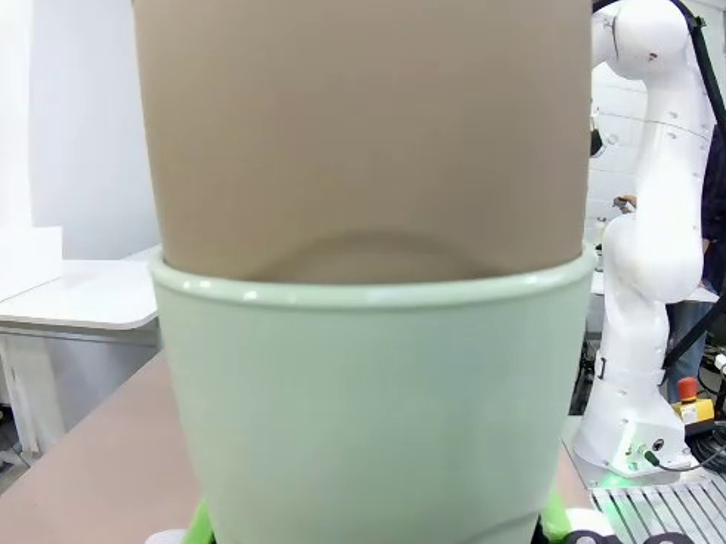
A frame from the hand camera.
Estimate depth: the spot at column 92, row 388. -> Somewhere near 214.5 centimetres.
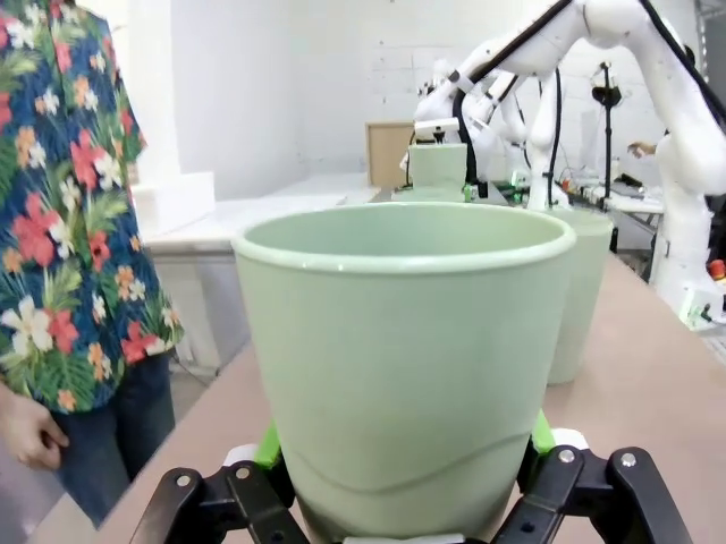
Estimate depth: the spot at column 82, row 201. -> Somewhere near 47.8 centimetres.
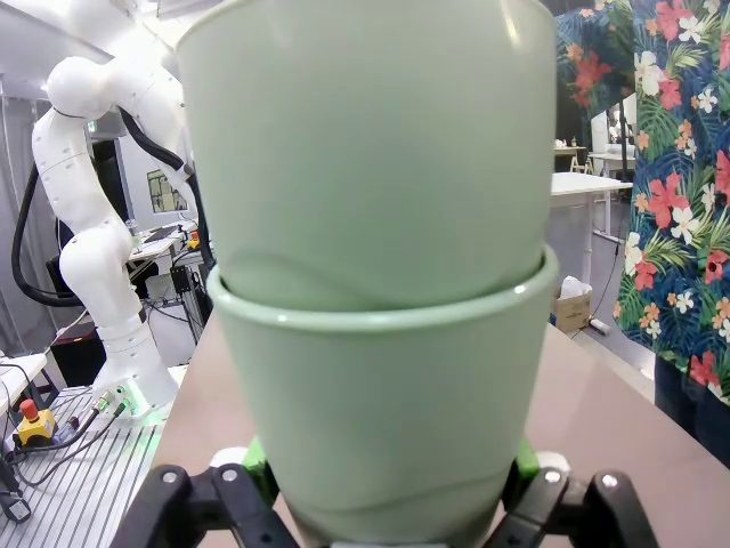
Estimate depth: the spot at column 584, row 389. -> Somewhere near 45.4 centimetres.
